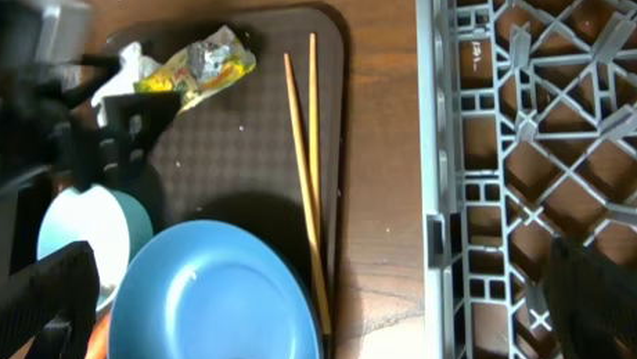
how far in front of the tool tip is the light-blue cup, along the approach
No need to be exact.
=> 30 cm
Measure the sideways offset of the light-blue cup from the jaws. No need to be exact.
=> 23 cm left
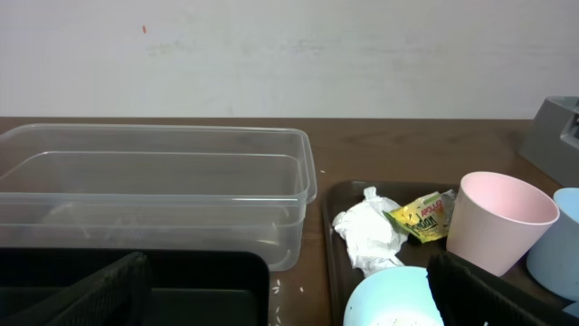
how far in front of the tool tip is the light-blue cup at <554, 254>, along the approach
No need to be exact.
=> 13 cm
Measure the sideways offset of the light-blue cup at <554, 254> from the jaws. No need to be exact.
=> 23 cm right
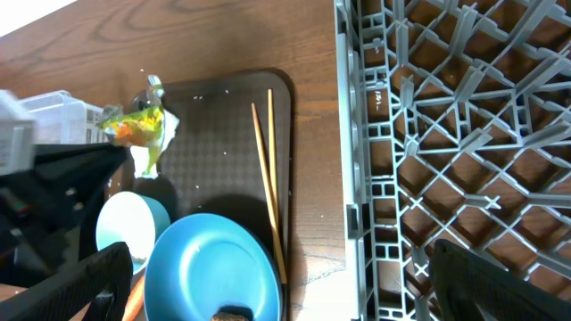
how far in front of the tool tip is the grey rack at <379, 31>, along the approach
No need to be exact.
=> 30 cm
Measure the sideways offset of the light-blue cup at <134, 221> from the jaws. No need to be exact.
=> 24 cm left
